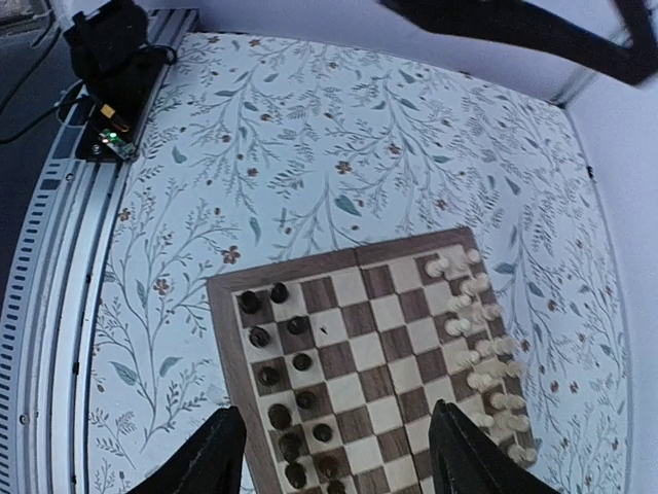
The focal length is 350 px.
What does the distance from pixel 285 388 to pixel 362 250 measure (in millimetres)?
148

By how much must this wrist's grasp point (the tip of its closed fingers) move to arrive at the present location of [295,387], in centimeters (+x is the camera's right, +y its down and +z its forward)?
(-3.1, 7.0, 19.1)

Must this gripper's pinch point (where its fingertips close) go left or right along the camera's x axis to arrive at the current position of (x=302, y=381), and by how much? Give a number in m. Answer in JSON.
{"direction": "left", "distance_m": 0.025}

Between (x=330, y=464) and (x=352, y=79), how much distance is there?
0.467 m

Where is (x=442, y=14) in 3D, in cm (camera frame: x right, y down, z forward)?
(3.1, -6.3, 7.9)

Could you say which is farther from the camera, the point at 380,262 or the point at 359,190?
the point at 359,190

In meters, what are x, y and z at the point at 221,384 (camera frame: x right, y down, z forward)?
(-0.100, 0.128, 0.295)

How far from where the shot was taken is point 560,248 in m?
0.428

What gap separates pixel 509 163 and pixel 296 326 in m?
0.387

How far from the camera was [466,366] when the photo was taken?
317 mm

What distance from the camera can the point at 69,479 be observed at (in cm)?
22.5

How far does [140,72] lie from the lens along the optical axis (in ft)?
1.194

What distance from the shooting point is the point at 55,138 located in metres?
0.343

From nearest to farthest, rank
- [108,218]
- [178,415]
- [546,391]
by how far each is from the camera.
[178,415] → [108,218] → [546,391]

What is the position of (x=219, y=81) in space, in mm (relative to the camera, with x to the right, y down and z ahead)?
(-147, -216, 416)

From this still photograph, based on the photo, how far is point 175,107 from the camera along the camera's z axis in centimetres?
39.1

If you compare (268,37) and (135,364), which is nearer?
(135,364)

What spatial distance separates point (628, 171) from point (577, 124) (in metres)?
0.171

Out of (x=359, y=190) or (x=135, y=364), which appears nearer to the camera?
(x=135, y=364)

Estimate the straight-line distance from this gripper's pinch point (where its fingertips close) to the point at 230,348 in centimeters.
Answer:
21.5

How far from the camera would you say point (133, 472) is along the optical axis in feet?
0.806

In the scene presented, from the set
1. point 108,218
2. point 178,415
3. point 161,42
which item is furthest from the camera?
point 161,42

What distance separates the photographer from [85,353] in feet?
0.903

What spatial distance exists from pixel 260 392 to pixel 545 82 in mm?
745

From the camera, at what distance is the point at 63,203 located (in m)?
0.319

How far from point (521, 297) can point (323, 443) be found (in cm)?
28.9

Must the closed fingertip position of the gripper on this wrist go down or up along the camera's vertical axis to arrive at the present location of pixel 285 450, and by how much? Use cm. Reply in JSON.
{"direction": "down", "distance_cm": 12.3}
